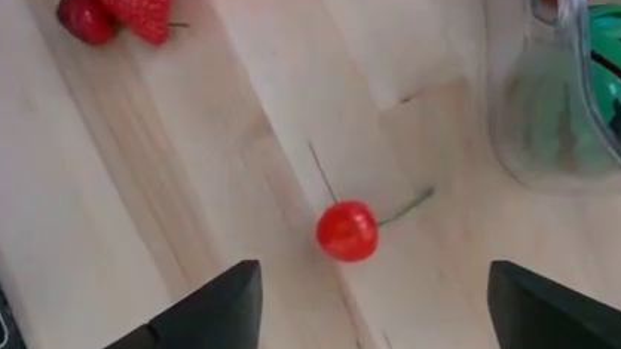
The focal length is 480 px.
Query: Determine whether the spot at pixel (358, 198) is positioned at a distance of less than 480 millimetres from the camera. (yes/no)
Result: yes
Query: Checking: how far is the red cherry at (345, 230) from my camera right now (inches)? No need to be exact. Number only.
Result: 8
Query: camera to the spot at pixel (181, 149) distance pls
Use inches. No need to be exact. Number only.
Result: 9
